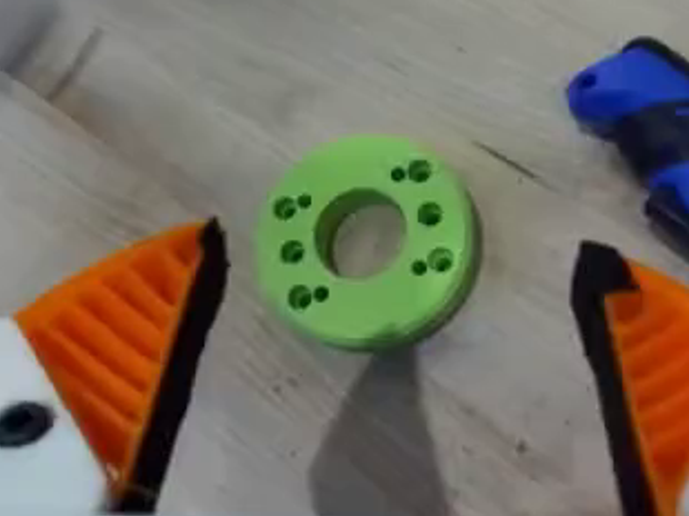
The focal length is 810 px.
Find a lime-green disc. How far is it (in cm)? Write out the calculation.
Position in the image: (376, 312)
Edges: (256, 242), (476, 242)
Size in pixels = 476 - 256 = 220 px
Actual size ≈ 8.9 cm
Depth = focal length · actual size / size in pixels = 810 · 8.9 / 220 = 32.8 cm
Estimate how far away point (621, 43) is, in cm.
34.5
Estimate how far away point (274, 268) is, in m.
0.325
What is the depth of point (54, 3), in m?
0.422
